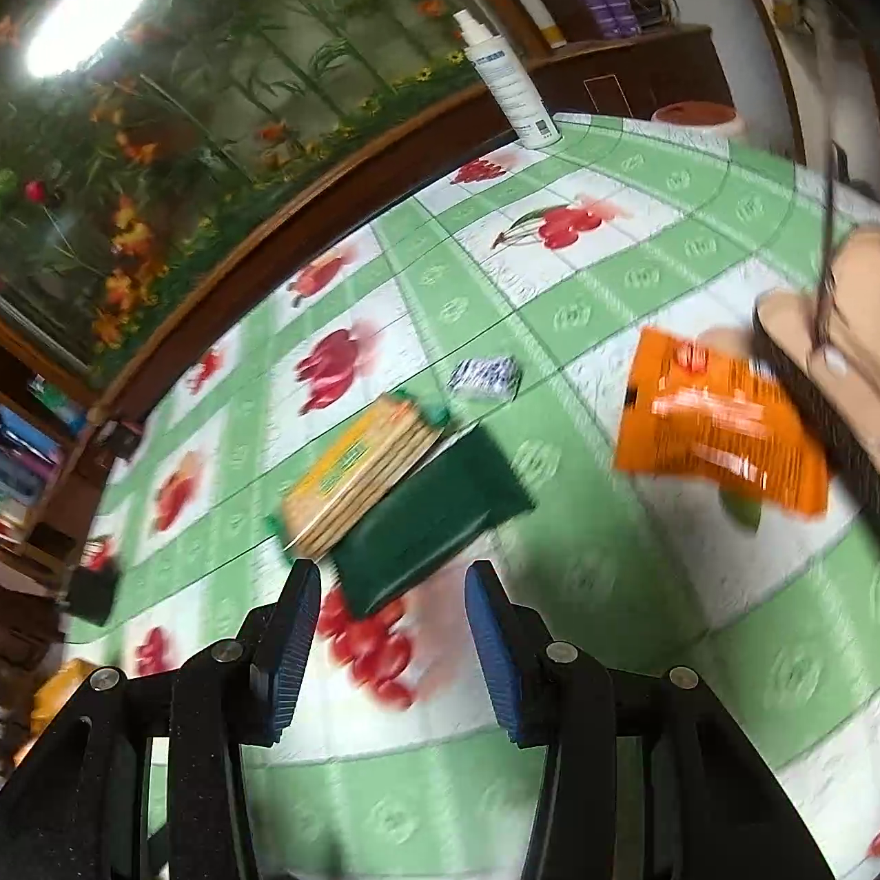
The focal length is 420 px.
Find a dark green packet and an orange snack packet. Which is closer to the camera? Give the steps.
Dark green packet: at (466, 489), depth ≈ 17.9 cm
Orange snack packet: at (700, 411), depth ≈ 12.0 cm
Depths: 12.0 < 17.9
Closer: orange snack packet
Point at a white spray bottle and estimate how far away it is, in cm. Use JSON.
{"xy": [520, 107], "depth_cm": 29.5}
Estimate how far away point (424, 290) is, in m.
0.296
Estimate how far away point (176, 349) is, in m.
1.143
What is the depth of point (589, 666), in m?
0.069
